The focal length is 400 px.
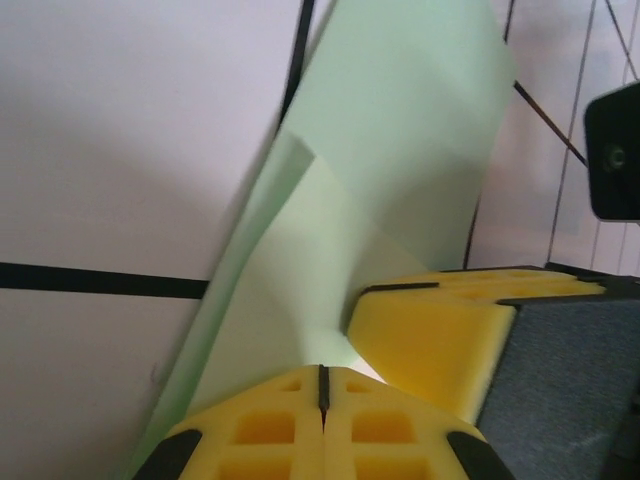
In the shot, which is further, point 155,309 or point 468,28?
point 468,28

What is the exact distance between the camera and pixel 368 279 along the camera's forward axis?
0.12 meters

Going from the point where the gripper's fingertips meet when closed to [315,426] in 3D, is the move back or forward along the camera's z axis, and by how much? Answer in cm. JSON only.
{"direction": "back", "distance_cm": 2.8}

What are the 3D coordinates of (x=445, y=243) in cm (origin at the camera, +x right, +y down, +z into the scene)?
(4.7, 0.0, 14.6)

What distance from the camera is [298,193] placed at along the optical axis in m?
0.10

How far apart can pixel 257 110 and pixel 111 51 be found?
0.098 ft

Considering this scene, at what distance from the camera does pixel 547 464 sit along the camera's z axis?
0.09m

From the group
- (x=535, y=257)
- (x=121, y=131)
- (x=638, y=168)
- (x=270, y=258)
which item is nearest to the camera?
(x=121, y=131)

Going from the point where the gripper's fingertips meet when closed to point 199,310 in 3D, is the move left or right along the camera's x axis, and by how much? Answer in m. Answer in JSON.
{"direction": "left", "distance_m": 0.026}

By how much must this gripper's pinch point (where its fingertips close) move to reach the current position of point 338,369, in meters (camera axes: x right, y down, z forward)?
(0.003, -0.006, -0.006)

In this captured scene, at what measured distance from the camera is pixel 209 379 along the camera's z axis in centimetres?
8.5

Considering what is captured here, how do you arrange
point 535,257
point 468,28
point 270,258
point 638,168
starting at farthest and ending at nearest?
point 535,257 > point 468,28 > point 638,168 > point 270,258

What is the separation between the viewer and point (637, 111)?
119 millimetres

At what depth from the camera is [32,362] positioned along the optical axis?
0.06 m

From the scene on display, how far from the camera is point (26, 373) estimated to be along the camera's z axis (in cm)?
6.3

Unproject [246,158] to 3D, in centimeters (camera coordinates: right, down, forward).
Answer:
(-1.6, -1.8, 8.6)

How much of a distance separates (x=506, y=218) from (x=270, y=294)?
0.13m

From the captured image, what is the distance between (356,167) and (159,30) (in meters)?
0.06

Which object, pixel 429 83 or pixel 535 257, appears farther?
pixel 535 257

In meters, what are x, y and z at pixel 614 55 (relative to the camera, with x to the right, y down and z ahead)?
(0.206, -0.130, 0.272)

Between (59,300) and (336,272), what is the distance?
2.53 inches

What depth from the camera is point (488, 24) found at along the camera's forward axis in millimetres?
150

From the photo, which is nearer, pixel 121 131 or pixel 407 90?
pixel 121 131

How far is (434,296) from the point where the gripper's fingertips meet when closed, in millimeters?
35

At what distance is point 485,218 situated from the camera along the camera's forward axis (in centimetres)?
16.6

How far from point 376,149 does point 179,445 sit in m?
0.09
